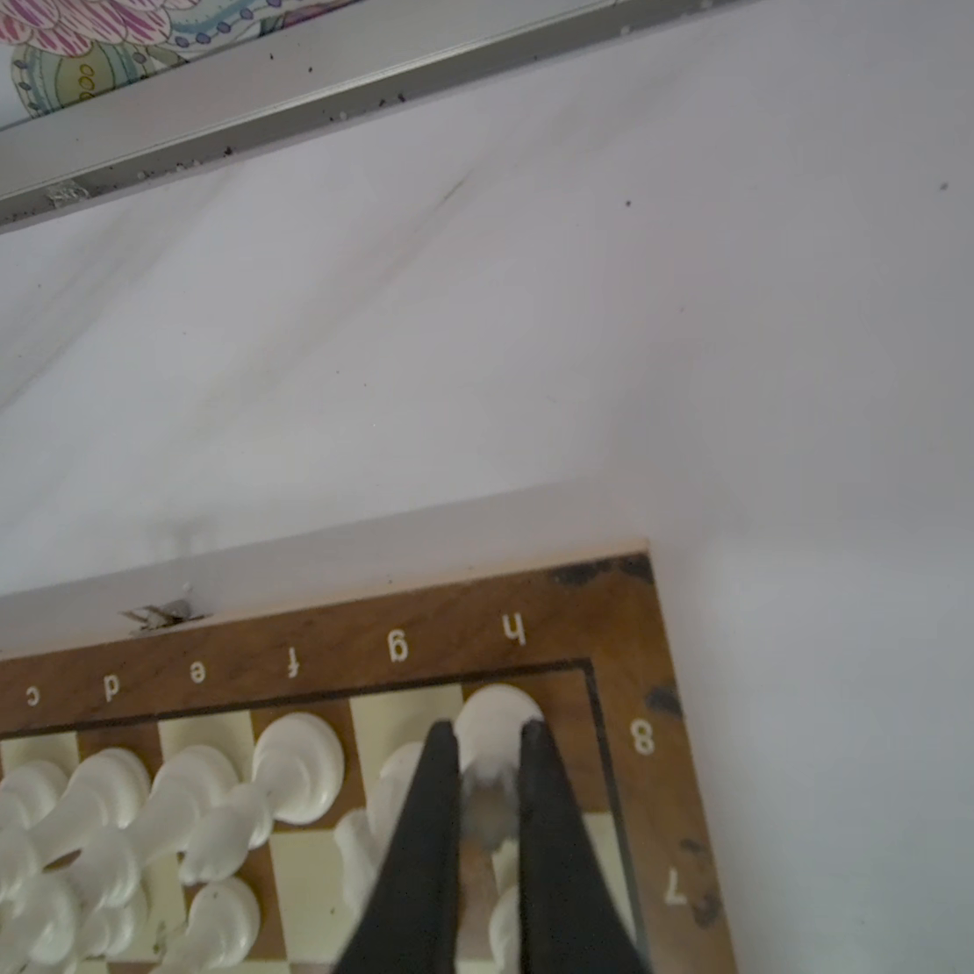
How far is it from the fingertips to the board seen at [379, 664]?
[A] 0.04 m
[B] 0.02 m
[A]
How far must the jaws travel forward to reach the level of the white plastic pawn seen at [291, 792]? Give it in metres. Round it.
0.01 m
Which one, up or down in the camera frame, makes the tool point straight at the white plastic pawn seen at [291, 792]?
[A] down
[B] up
[A]
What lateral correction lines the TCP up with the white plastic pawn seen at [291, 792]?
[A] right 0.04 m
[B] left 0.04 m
[B]
